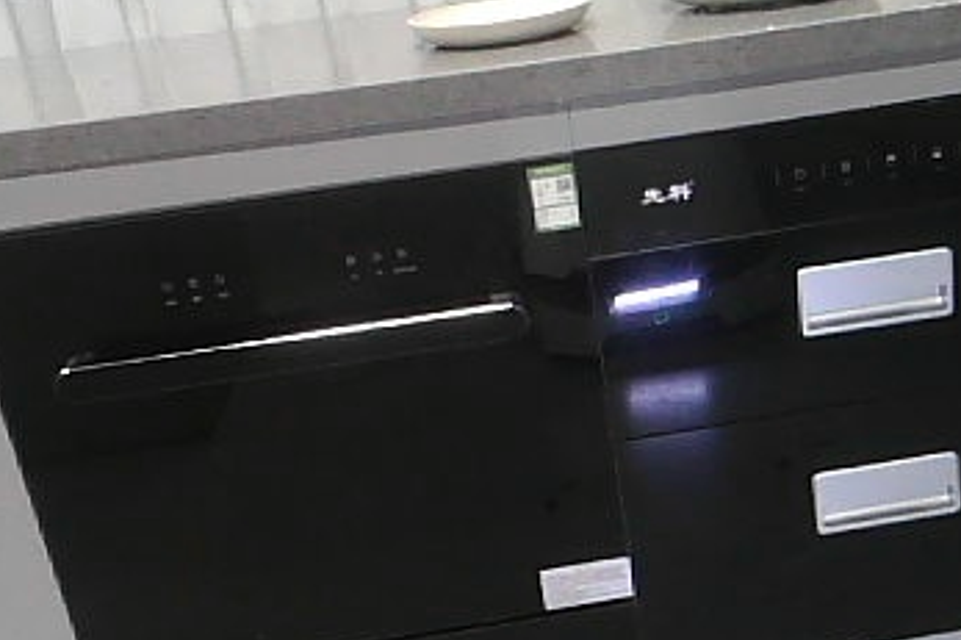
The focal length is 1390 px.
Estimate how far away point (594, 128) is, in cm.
132.4
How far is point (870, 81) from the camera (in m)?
1.340
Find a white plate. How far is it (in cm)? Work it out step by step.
Location: (516, 18)
Endpoints: (418, 32), (585, 10)
Apparent size = sqrt((585 - 418)**2 + (32 - 10)**2) = 168 px
Actual size ~ 17.0 cm
Depth = focal length * actual size / apparent size = 1390 * 17.0 / 168 = 140.7 cm
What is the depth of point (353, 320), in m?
1.366
